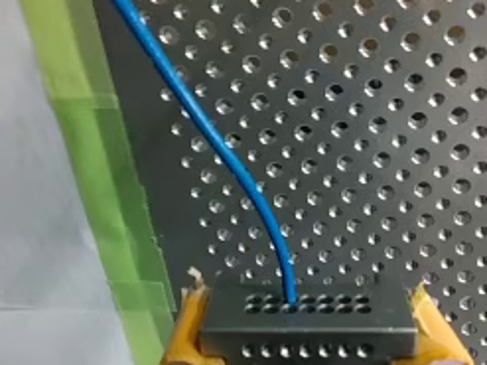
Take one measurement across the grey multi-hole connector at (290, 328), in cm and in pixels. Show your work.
Real size ≈ 4.0 cm
Endpoints: (204, 325), (415, 334)
Size in pixels = √((415 − 204)² + (334 − 325)²) = 211 px
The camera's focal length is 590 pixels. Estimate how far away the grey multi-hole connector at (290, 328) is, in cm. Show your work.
Distance = focal length × real size / size in pixels = 590 × 4.0 / 211 = 11.2 cm
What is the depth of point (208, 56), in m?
0.305
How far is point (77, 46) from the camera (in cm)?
31.4
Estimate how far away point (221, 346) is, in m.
0.114
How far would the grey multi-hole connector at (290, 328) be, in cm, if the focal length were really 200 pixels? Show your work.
Distance = focal length × real size / size in pixels = 200 × 4.0 / 211 = 3.8 cm
